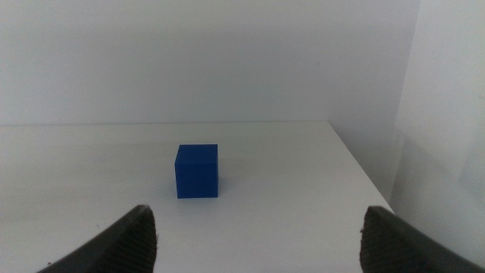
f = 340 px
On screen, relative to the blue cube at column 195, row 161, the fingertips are lower.
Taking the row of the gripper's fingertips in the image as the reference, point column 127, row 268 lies below it.
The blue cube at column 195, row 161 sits 294 mm from the gripper's fingertips.
